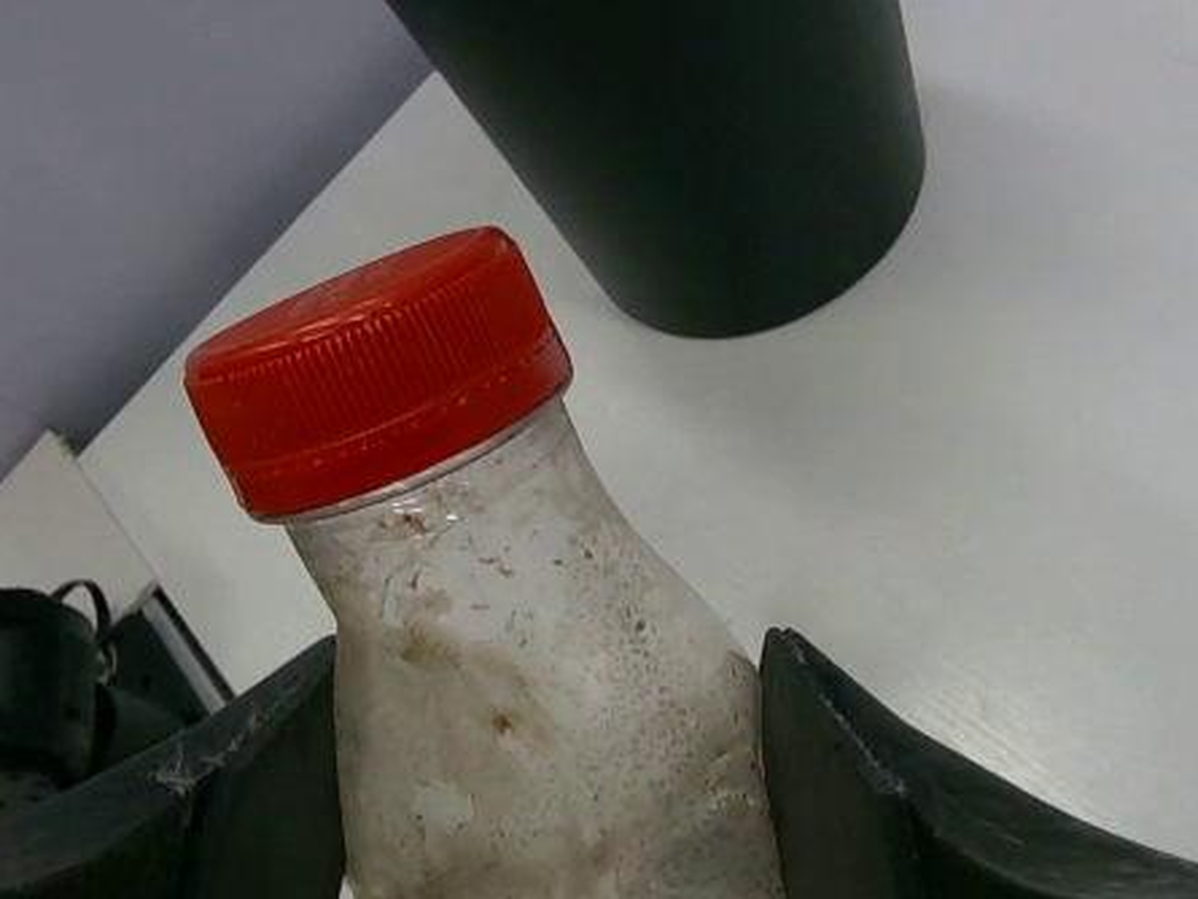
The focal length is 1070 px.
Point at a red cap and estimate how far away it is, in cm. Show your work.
Position in the image: (391, 367)
Opposite edges: (214, 447), (541, 302)
Span in pixels = √((541 - 214)² + (447 - 302)²) = 358 px
Real span ≈ 3.8 cm
Distance = focal length × real span / span in pixels = 1070 × 3.8 / 358 = 11.4 cm
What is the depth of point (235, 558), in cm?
58.2
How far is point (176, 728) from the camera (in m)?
0.523
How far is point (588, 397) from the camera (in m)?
0.528
